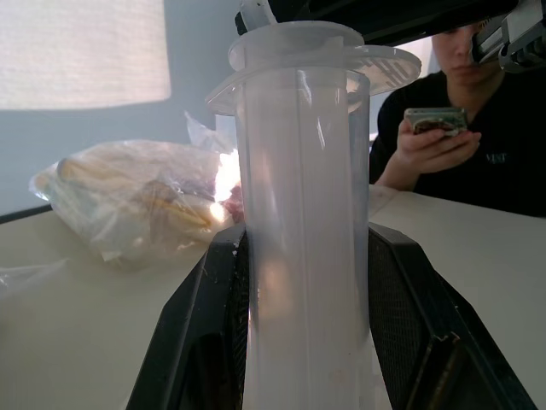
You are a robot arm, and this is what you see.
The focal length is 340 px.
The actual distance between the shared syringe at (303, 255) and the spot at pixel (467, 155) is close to 51.5 cm.
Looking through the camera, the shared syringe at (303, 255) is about 8.6 cm away.
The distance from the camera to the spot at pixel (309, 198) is 8.5 cm.
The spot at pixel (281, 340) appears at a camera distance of 9.2 cm.
